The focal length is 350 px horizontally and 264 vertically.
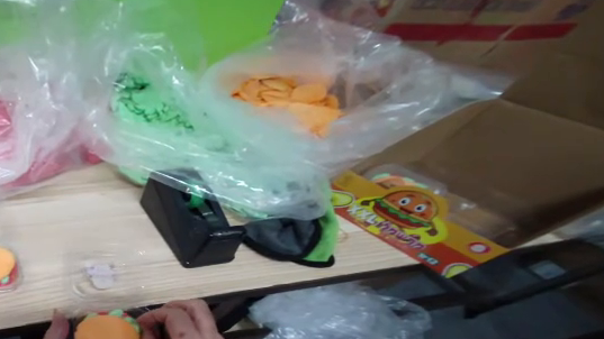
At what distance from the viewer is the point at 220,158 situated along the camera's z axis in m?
0.543

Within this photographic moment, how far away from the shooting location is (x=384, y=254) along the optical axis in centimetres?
53.3

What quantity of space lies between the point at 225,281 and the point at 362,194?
249 mm

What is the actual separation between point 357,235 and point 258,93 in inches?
16.33

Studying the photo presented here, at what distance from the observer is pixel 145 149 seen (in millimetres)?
497

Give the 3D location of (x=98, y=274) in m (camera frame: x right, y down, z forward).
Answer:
(-0.165, 0.119, 0.291)

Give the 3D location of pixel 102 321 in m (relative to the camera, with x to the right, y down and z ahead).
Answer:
(-0.132, 0.152, 0.234)

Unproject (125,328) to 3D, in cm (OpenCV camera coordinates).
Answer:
(-11.5, 16.2, 24.3)

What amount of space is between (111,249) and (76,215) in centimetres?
8.7

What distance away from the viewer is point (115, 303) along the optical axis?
0.926 ft

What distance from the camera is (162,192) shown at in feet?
1.349

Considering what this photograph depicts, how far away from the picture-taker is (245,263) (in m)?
0.420

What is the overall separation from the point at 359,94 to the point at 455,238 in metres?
0.413

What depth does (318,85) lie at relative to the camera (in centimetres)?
85.2

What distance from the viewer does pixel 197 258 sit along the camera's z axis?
36.8cm

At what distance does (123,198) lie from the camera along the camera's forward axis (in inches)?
17.46

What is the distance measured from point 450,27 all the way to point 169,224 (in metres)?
0.742
